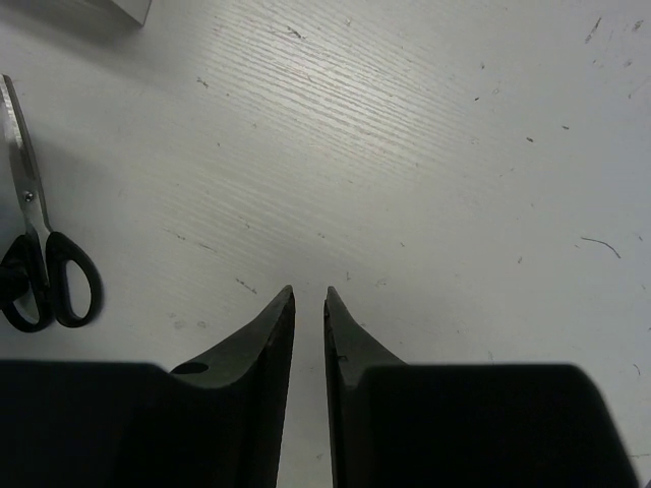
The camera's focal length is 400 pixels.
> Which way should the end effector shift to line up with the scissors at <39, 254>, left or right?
left
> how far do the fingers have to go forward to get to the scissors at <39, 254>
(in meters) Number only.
0.075
